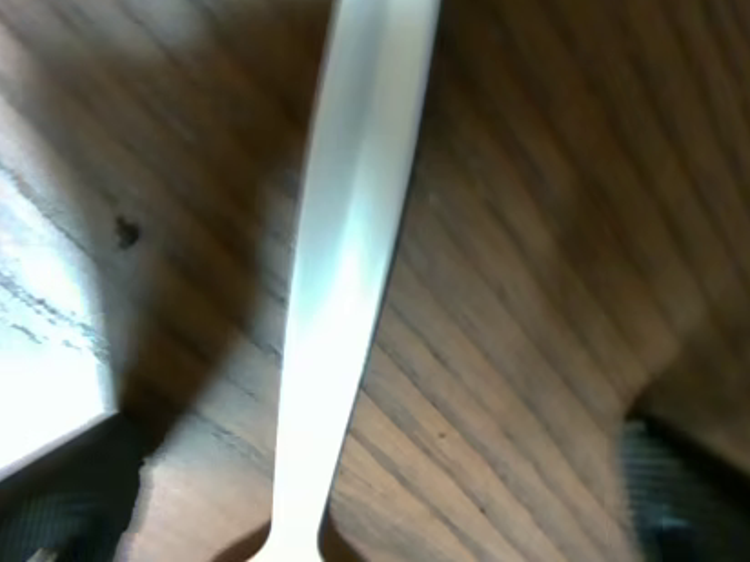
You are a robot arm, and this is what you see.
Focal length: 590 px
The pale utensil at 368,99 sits 6 cm from the gripper's fingertips.
